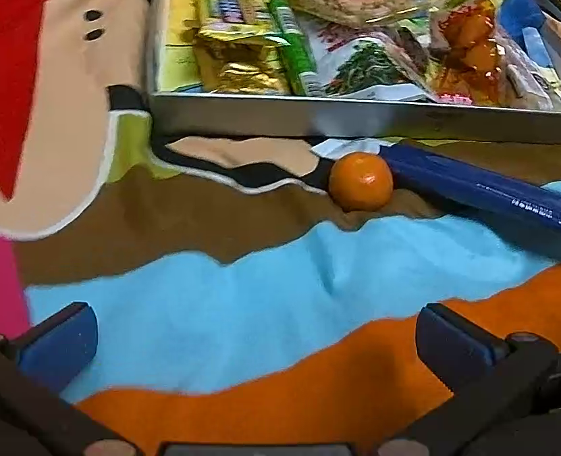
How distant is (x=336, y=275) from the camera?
0.21 meters

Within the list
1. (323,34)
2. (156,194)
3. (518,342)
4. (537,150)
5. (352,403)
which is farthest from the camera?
(323,34)

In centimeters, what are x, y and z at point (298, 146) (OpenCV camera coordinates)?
(1.0, -4.7, 29.0)

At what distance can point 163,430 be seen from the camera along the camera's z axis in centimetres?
14.5

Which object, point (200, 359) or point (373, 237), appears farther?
point (373, 237)

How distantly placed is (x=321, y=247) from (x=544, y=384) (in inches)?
5.73

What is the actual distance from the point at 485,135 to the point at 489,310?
151 mm

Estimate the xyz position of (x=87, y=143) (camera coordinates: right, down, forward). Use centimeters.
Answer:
(-10.1, -4.3, 24.5)

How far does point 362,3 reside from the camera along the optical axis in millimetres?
319

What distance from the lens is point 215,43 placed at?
325 mm

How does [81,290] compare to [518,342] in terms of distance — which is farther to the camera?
[81,290]

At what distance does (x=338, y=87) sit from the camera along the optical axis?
0.32m

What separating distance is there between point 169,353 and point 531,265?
0.606ft

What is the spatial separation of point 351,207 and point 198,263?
0.291 ft

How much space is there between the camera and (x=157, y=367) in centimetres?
16.3

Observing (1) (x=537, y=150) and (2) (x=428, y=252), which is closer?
(2) (x=428, y=252)

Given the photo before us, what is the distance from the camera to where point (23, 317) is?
160 millimetres

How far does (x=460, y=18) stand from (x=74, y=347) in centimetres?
34.6

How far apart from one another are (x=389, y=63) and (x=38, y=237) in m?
0.24

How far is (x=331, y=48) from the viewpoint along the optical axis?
33.7cm

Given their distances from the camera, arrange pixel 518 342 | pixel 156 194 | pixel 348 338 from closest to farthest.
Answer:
pixel 518 342 < pixel 348 338 < pixel 156 194

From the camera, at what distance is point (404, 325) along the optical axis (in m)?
0.19

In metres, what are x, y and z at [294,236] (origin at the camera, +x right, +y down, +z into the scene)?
(0.007, 0.004, 0.230)
